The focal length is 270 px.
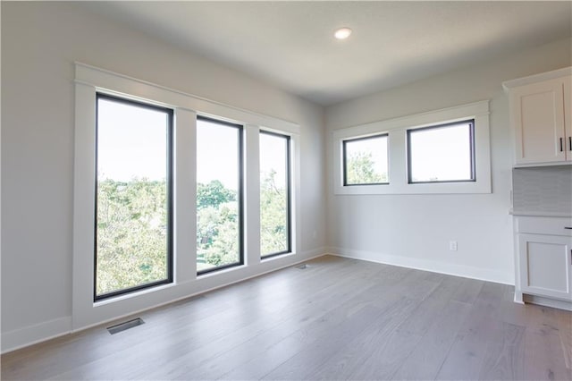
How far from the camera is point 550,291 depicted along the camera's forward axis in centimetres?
254

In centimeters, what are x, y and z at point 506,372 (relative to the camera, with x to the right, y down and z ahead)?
(136, 112, 164)

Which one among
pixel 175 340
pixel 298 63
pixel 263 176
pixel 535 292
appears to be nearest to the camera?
pixel 175 340

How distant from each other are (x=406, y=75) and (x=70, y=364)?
4611mm

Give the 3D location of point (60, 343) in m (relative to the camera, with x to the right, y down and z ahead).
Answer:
(-1.71, 1.16, 2.03)

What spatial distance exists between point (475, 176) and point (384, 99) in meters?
1.75

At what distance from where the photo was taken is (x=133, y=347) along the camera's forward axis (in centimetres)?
196

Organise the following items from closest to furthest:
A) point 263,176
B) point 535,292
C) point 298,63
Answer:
point 535,292 < point 298,63 < point 263,176

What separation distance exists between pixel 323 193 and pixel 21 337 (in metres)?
4.17

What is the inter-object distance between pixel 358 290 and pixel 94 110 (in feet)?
10.6

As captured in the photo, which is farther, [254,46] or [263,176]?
[263,176]

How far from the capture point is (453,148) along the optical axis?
373cm

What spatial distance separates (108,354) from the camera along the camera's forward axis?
6.16 ft

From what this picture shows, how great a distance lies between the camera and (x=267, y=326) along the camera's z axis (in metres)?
2.25

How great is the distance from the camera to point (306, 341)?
2.03 meters

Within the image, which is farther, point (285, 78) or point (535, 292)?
point (285, 78)

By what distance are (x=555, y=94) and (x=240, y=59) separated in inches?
131

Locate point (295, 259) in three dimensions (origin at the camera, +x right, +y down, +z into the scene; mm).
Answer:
(154, 1134, 4367)

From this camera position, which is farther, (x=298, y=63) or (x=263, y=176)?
(x=263, y=176)

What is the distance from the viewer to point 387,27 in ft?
8.64

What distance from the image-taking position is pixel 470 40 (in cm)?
289

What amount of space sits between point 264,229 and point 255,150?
1.17 metres

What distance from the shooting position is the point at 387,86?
411 centimetres
